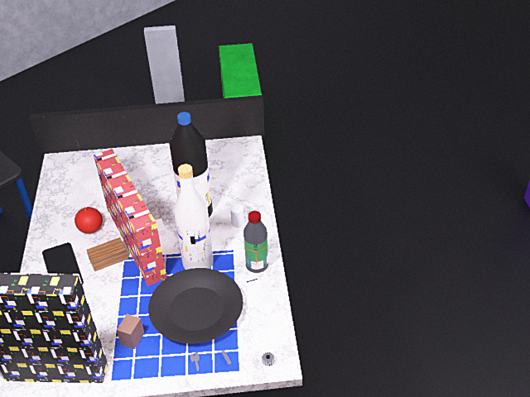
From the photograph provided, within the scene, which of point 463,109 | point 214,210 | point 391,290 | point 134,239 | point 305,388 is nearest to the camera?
point 134,239

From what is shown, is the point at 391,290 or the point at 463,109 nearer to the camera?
the point at 391,290

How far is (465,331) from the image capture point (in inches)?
99.44

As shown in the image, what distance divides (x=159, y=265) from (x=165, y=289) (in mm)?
56

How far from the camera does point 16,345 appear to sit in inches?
52.45

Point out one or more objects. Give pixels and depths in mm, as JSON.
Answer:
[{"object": "box", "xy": [48, 330], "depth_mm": 1293}, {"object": "bottle", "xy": [193, 155], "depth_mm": 1610}]

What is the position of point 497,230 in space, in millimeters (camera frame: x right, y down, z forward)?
(1000, 137, 2902)

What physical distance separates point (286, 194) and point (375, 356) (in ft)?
3.039

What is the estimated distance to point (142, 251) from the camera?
152.5cm

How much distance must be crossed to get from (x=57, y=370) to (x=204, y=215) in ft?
1.478

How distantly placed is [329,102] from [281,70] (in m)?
0.405

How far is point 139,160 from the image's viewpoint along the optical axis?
76.94 inches

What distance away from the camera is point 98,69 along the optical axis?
3.921m

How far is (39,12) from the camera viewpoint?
12.590ft

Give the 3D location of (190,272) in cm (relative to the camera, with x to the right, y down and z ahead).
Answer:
(-17.7, 17.7, 161.2)

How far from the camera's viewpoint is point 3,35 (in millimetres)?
3742

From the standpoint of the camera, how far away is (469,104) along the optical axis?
11.743 feet

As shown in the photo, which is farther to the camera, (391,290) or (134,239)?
(391,290)
